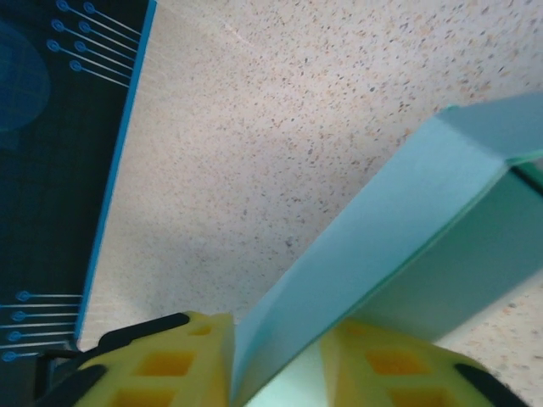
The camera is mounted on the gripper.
Prompt: Which is nearest the camera out of the spot at pixel (400, 45) and the spot at pixel (58, 136)?
Response: spot at pixel (400, 45)

Prompt: Which is nearest the camera out of the spot at pixel (254, 208) and the spot at pixel (26, 103)?
Response: spot at pixel (254, 208)

Prompt: Which is nearest the camera out of the spot at pixel (321, 138) and the spot at pixel (333, 354)?
Response: spot at pixel (333, 354)

Prompt: In this picture, how far from the camera is the spot at pixel (262, 47) in cm? No need to be exact. Digits only.
Response: 33

Prompt: Distance, the spot at pixel (333, 354) to the spot at pixel (321, 138) in cm? No need to be exact. Digits only.
Response: 19

